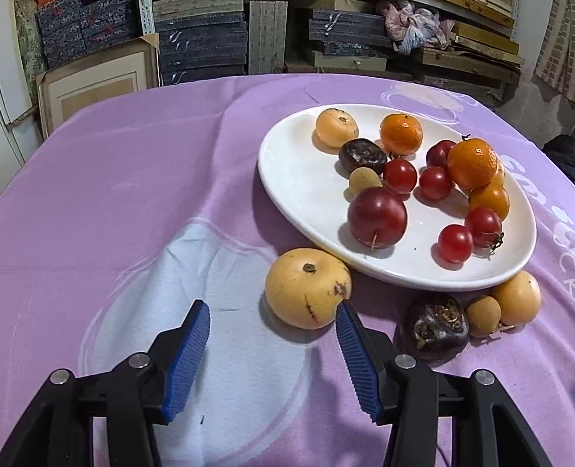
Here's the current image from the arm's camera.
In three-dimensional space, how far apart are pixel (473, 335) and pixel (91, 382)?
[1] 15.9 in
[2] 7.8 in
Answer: [2]
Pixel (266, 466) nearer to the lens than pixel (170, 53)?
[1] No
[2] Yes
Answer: [2]
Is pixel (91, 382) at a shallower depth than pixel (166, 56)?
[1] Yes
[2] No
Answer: [1]
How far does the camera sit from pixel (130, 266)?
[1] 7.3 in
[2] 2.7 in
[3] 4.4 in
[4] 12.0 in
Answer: [1]
